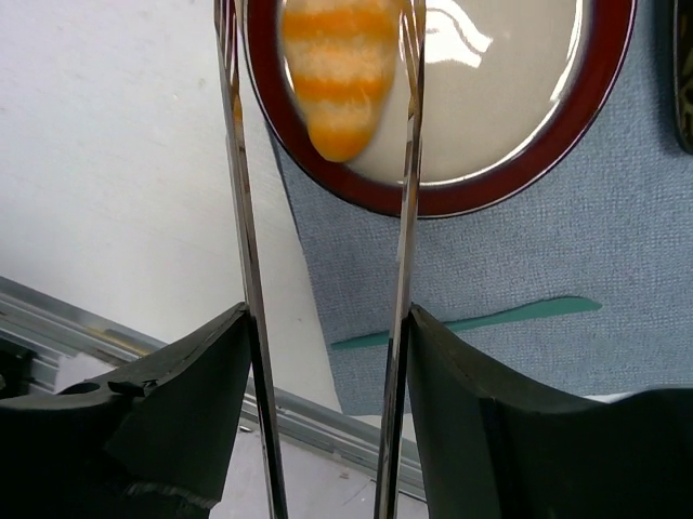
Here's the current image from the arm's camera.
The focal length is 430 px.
### Next: pixel column 231, row 360 or pixel column 106, row 313, which is closer to the camera? Use a full sentence.
Comparing pixel column 231, row 360 and pixel column 106, row 313, the smaller distance from the camera belongs to pixel column 231, row 360.

### Is the gap between the camera and pixel column 371, row 222 smaller than 20 cm? True or false?
false

### Tell me the depth offset from pixel column 437, row 414 to pixel column 329, row 107. Use a full sentence.
Seen from the camera, pixel column 329, row 107 lies further off than pixel column 437, row 414 by about 12.8 cm.

### Please report the distance between the lens and pixel column 94, row 477. Use a full sentence.
Measured from the camera, pixel column 94, row 477 is 6.0 cm away.

